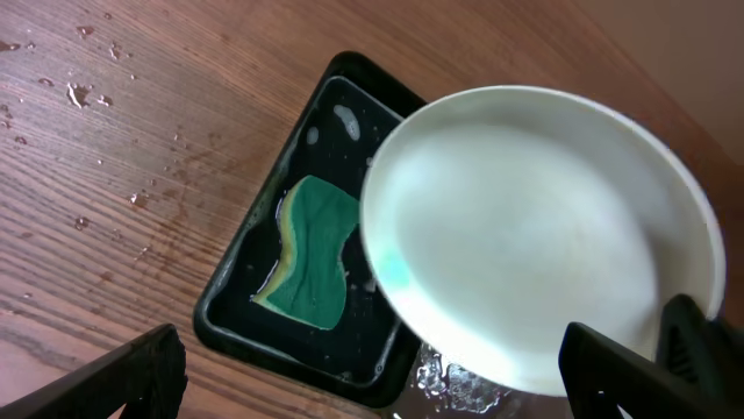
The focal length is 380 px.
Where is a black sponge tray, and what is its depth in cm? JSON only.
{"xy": [227, 309], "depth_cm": 30.4}
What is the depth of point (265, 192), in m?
0.325
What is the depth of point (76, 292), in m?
0.265
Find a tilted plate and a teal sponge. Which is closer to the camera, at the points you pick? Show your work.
Tilted plate: pixel (535, 233), depth ≈ 21.1 cm
Teal sponge: pixel (310, 251), depth ≈ 31.7 cm
Compare the depths: 21.1 < 31.7
Answer: tilted plate
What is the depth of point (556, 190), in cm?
19.6
